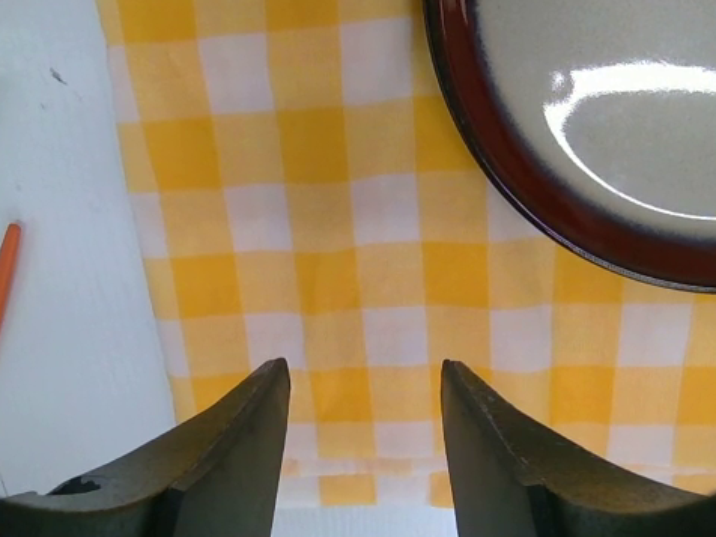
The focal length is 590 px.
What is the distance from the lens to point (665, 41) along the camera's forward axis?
0.18 meters

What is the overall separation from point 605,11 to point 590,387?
132 mm

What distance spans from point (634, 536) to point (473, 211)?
0.17m

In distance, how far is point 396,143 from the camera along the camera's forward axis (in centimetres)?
20.4

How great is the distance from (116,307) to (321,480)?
116mm

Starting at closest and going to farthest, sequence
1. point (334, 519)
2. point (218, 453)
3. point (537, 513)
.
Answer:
point (537, 513)
point (218, 453)
point (334, 519)

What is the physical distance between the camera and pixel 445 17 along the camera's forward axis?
0.18m

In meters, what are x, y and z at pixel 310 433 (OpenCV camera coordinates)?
(-0.020, 0.071, 0.249)

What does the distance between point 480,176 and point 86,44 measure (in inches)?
5.89

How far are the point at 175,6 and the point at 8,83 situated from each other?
0.08 metres

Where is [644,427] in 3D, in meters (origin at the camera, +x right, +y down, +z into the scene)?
(0.113, 0.063, 0.225)

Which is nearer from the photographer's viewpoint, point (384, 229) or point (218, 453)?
point (218, 453)

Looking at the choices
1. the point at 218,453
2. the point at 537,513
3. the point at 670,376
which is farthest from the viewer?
the point at 670,376

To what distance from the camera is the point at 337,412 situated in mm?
244

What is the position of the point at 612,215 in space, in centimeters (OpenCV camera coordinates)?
(8.5, -1.7, 19.5)

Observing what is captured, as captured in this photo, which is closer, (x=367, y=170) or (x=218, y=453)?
(x=218, y=453)

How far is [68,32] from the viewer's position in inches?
8.62

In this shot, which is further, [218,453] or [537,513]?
[218,453]

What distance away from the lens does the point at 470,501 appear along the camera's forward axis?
4.18 inches

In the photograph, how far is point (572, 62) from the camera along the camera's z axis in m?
0.18

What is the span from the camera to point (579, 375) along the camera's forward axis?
0.729 ft

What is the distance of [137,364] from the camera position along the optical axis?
261 millimetres

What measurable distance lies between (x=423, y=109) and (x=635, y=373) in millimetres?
126
